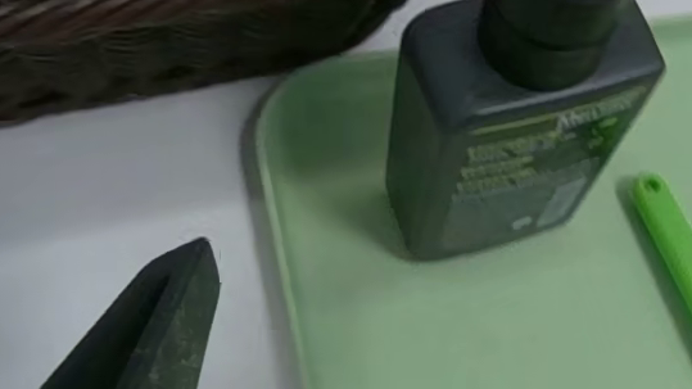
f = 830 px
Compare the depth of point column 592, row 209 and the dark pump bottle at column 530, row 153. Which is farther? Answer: point column 592, row 209
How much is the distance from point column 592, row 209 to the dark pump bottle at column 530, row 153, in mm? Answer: 91 millimetres
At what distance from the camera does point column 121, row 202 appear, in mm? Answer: 308 millimetres
